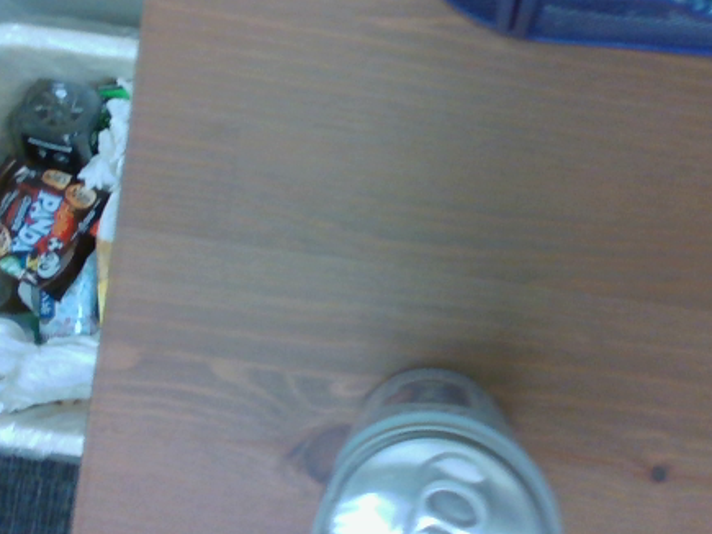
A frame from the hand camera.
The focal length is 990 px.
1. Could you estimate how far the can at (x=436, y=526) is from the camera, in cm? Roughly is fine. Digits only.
22
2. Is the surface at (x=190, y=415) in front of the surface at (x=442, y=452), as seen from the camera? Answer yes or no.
no
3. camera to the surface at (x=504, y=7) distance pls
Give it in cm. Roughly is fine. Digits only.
33
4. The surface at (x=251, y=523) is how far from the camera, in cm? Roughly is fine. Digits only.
37
